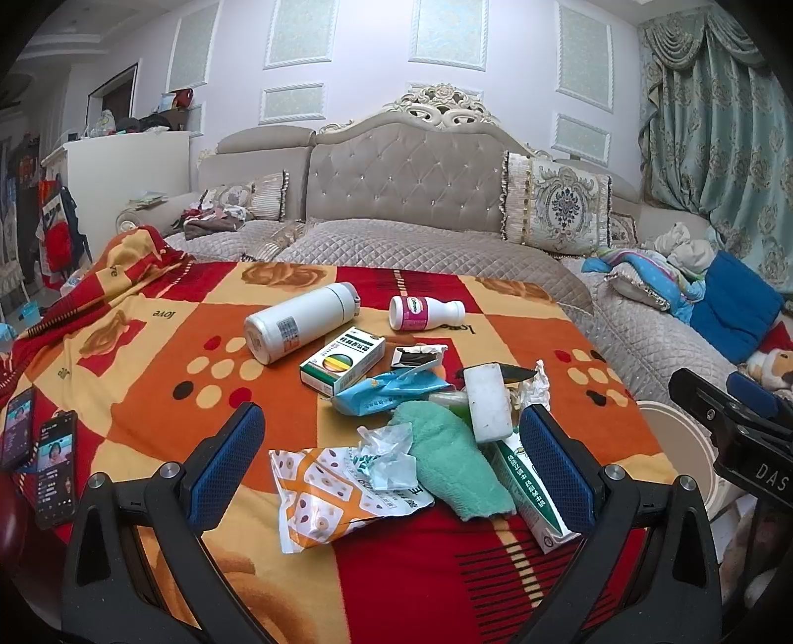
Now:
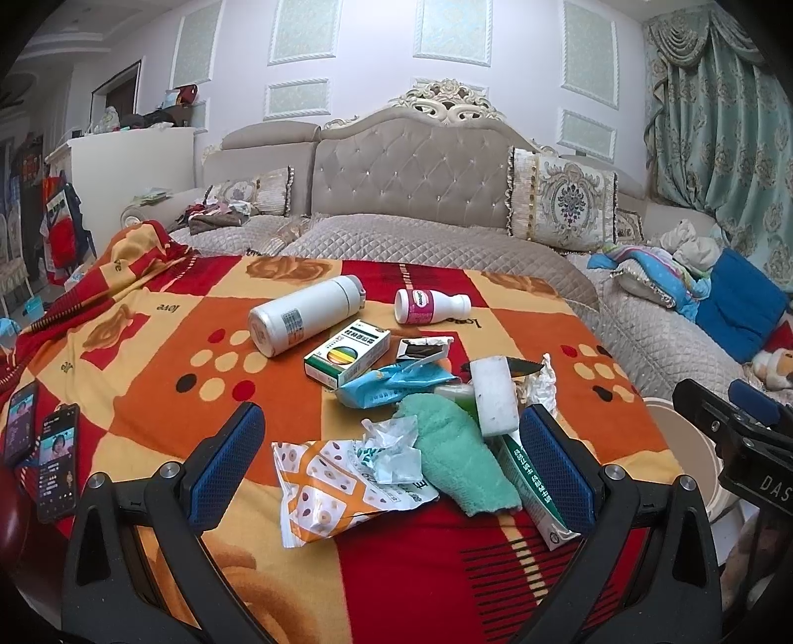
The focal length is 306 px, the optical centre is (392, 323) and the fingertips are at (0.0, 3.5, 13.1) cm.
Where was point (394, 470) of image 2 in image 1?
[389, 477]
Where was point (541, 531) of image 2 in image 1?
[536, 535]
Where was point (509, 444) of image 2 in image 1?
[503, 450]
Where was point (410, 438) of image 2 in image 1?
[405, 445]
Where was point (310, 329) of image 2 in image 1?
[305, 337]
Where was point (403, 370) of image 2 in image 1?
[397, 377]
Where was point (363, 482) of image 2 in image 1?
[359, 488]
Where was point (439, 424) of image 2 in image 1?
[433, 431]
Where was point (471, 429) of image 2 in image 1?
[465, 435]
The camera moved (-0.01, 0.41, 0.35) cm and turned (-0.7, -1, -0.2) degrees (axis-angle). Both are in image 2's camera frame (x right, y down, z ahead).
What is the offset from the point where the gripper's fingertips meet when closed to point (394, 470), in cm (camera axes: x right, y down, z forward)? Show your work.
In image 1: (389, 477)
Lens distortion: small
Without the rotation = (389, 477) rotated by (0.7, 1, 0.2) degrees = (394, 472)
Parallax in y = 472 − 470 = 2 px, too small to triangulate
Depth ≈ 19.3 cm
Right of the camera ≈ 0.1 cm
Down from the camera ≈ 10.1 cm
From the fingertips = (right, down, depth) − fingertips = (0.1, 10.1, 19.3) − (0.0, 3.5, 13.1) = (0.1, 6.6, 6.2) cm
Between the fingers? no
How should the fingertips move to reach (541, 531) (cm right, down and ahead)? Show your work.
In image 1: (536, 535)
Lens distortion: too large to triangulate
Depth ≈ 17.1 cm
Right of the camera ≈ 11.3 cm
Down from the camera ≈ 15.7 cm
From the fingertips = (right, down, depth) − fingertips = (11.3, 15.7, 17.1) − (0.0, 3.5, 13.1) = (11.3, 12.2, 4.0) cm
Between the fingers? no
